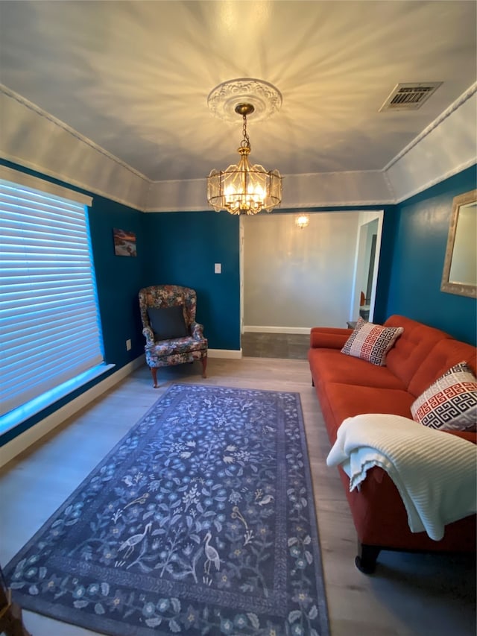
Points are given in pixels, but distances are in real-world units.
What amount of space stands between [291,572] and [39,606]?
108 centimetres

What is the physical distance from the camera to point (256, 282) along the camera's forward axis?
5.23 meters

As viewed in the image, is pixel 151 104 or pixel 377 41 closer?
pixel 377 41

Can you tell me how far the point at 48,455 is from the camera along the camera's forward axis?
196 centimetres

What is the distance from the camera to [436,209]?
2.38 meters

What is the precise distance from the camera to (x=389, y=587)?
1.17 metres

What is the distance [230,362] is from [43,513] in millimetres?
2514

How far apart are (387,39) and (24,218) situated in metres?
2.54

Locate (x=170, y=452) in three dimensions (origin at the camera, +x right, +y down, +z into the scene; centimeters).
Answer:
(-51, 101, 199)

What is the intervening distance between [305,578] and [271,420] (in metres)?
1.20

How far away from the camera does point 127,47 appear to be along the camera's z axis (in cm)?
130

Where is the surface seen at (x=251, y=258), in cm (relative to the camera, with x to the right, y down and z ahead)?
(25, -116, 514)

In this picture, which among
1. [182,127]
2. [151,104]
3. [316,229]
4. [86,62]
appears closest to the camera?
[86,62]

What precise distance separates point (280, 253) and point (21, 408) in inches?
170

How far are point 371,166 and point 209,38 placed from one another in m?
2.34

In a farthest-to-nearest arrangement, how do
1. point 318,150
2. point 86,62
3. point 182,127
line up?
point 318,150, point 182,127, point 86,62

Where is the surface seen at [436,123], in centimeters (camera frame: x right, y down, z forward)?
(147, -144, 196)

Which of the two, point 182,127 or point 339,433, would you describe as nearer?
point 339,433

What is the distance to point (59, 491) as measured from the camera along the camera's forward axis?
166 centimetres

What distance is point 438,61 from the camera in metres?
1.39

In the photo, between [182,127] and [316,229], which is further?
[316,229]

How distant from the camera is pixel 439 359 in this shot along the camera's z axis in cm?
177

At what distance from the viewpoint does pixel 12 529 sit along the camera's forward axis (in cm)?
143
